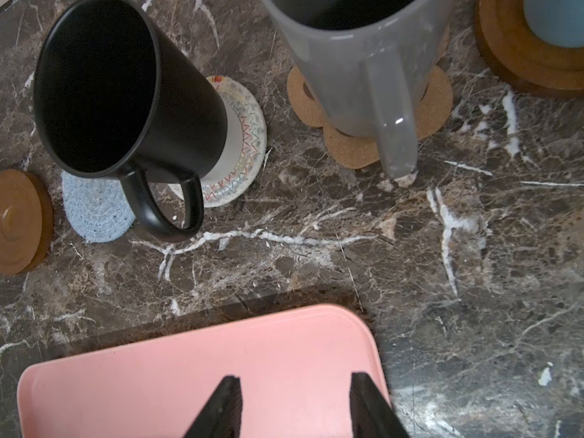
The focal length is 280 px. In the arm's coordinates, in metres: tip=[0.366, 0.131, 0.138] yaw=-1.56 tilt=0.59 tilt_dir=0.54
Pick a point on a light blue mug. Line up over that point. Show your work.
Light blue mug: pixel (580, 13)
Spot straight below the gripper: (344, 309)
Gap right in the picture ~ 0.125 m
Gap up in the picture ~ 0.154 m
Picture right, in the arm's axes = (cos(yaw), sin(yaw)) = (cos(-1.56), sin(-1.56)) = (0.011, -1.000)
Picture up, in the arm's axes = (-sin(yaw), cos(yaw)) = (1.000, 0.011)
Move = gap right * picture right + gap up * picture up = 0.125 * (0.011, -1.000) + 0.154 * (1.000, 0.011) = (0.155, -0.123) m
New position = tip + move = (0.366, 0.131) + (0.155, -0.123) = (0.521, 0.008) m
Length of the move = sqrt(0.155**2 + (-0.123)**2) = 0.198 m
Already lined up (within 0.02 m)? 0.198 >= 0.02, so no
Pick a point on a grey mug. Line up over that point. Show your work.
Grey mug: pixel (365, 60)
Spot straight below the gripper: (344, 309)
Gap right in the picture ~ 0.023 m
Gap up in the picture ~ 0.109 m
Picture right, in the arm's axes = (cos(yaw), sin(yaw)) = (cos(-1.56), sin(-1.56)) = (0.011, -1.000)
Picture up, in the arm's axes = (-sin(yaw), cos(yaw)) = (1.000, 0.011)
Move = gap right * picture right + gap up * picture up = 0.023 * (0.011, -1.000) + 0.109 * (1.000, 0.011) = (0.109, -0.022) m
New position = tip + move = (0.366, 0.131) + (0.109, -0.022) = (0.475, 0.109) m
Length of the move = sqrt(0.109**2 + (-0.022)**2) = 0.111 m
Already lined up (within 0.02 m)? 0.111 >= 0.02, so no
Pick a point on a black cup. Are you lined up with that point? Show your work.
Black cup: pixel (102, 100)
Spot straight below the gripper: (344, 309)
Gap right in the picture ~ -0.147 m
Gap up in the picture ~ 0.133 m
Picture right, in the arm's axes = (cos(yaw), sin(yaw)) = (cos(-1.56), sin(-1.56)) = (0.011, -1.000)
Picture up, in the arm's axes = (-sin(yaw), cos(yaw)) = (1.000, 0.011)
Move = gap right * picture right + gap up * picture up = -0.147 * (0.011, -1.000) + 0.133 * (1.000, 0.011) = (0.131, 0.148) m
New position = tip + move = (0.366, 0.131) + (0.131, 0.148) = (0.497, 0.279) m
Length of the move = sqrt(0.131**2 + 0.148**2) = 0.198 m
Lined up (within 0.02 m)? 0.198 >= 0.02, so no
